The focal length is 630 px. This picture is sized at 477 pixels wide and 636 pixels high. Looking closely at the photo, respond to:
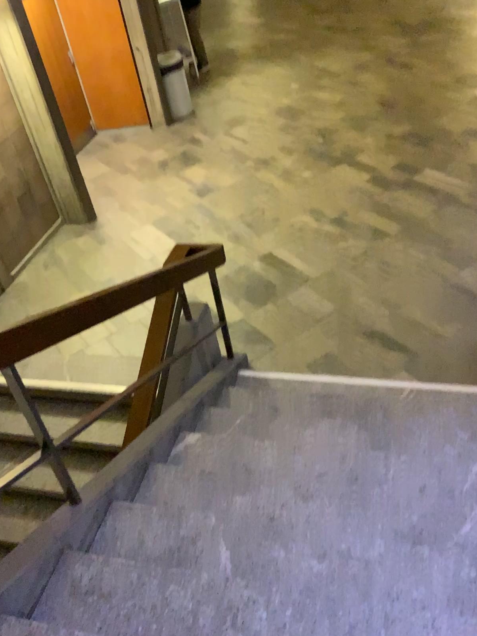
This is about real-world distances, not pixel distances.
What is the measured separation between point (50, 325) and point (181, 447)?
1.09 meters

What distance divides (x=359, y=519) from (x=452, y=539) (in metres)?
0.33

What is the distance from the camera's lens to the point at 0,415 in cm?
470

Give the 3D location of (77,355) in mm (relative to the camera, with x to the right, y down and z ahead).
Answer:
(-1242, 291, 4855)

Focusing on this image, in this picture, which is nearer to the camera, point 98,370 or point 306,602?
point 306,602

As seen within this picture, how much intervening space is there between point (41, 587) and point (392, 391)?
219cm

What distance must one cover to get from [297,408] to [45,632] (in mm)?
1844

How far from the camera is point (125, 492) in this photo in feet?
8.77

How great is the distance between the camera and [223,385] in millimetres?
3819

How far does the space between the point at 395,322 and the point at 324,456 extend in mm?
1812

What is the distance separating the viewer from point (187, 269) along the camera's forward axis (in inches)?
126

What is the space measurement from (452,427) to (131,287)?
1.67 metres

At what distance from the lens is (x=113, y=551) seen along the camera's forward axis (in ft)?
7.46

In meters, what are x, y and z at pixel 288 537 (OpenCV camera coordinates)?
(0.18, 0.80, 2.29)

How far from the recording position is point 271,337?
447 centimetres

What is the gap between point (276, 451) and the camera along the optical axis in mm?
2953

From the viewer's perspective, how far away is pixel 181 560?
221 centimetres

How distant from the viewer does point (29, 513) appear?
4.22 meters

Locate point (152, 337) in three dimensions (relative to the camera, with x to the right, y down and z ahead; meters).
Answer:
(-0.45, 0.10, 3.29)

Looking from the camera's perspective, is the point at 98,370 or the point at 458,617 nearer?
the point at 458,617
